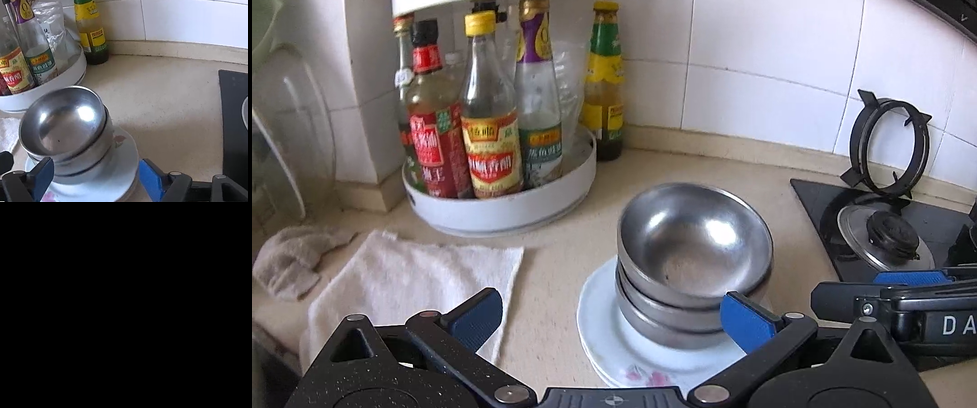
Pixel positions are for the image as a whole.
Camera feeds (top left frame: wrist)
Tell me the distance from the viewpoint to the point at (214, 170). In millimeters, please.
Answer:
291
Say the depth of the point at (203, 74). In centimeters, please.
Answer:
49.5
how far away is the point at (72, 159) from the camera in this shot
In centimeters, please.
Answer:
21.7
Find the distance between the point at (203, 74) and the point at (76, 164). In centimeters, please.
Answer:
39.5
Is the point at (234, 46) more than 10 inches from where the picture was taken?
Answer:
yep
